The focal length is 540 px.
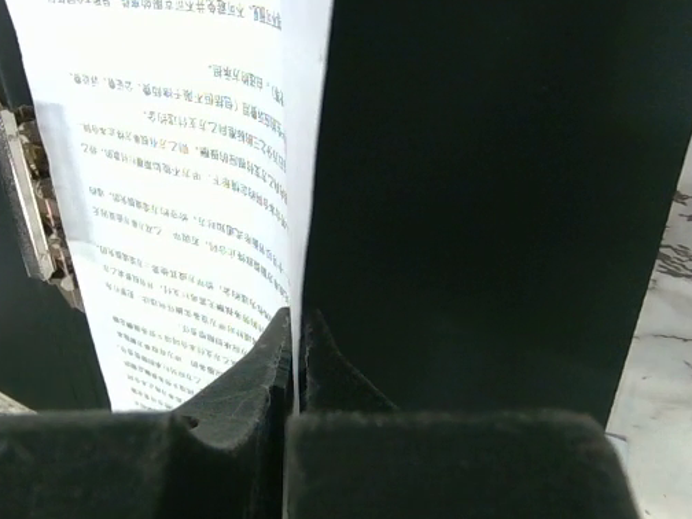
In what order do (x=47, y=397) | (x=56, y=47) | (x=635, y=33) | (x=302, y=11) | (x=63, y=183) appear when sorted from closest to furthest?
(x=635, y=33), (x=302, y=11), (x=56, y=47), (x=63, y=183), (x=47, y=397)

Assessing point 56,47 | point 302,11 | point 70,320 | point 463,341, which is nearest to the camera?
point 302,11

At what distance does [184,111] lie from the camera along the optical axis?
0.17m

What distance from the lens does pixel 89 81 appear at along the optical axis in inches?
7.22

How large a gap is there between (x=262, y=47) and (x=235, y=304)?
0.09 m

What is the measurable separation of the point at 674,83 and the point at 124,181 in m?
0.17

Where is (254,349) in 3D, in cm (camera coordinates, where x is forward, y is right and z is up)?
(10.9, -1.9, -1.8)

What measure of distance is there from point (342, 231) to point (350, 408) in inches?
3.42

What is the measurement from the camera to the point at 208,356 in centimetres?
22.3

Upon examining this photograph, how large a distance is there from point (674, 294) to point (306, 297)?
104 mm

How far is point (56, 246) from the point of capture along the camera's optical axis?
229mm

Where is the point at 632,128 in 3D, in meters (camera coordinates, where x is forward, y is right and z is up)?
(0.116, 0.061, 0.028)

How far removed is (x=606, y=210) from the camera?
126 millimetres

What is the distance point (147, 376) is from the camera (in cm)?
25.3

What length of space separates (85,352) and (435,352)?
7.65 inches

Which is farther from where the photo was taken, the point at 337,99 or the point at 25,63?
the point at 25,63

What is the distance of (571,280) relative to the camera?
0.14 meters

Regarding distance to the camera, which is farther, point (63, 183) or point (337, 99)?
point (63, 183)

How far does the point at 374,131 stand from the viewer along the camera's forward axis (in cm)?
14.3

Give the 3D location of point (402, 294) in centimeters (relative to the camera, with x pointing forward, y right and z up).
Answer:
(16.2, 1.7, -1.0)

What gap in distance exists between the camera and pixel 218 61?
0.15 metres

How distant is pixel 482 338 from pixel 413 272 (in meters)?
0.03
